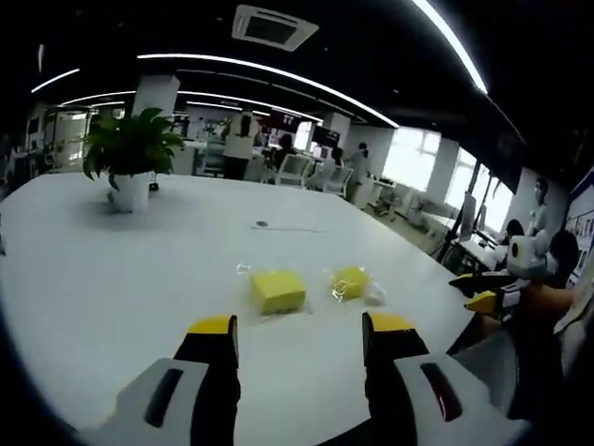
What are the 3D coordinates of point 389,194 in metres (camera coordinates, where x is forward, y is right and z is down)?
(4.727, 2.404, -0.734)

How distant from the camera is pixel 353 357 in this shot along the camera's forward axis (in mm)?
263

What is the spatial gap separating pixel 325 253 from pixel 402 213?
4.719 meters

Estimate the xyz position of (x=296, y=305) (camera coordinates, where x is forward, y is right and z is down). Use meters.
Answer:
(0.345, -0.002, 0.152)

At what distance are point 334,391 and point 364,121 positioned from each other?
727.4 cm

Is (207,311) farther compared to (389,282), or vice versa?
(389,282)

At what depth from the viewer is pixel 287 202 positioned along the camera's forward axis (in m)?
0.965

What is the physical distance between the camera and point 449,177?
3.811m

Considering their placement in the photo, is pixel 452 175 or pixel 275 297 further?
pixel 452 175

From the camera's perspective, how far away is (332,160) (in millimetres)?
3326

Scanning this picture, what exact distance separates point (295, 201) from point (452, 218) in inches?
180.33

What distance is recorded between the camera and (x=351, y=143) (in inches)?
260.48

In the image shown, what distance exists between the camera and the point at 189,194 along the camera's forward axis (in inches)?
29.41

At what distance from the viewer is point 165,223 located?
0.495 meters

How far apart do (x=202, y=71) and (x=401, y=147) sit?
598.3 centimetres

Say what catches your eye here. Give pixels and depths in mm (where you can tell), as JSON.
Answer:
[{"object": "potted plant", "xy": [129, 158]}, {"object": "white table", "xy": [110, 279]}, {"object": "larger block", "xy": [276, 290], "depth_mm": 327}, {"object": "smaller block", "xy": [350, 281], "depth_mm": 409}]

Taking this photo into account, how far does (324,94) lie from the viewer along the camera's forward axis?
4.853 meters

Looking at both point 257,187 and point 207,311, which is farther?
point 257,187
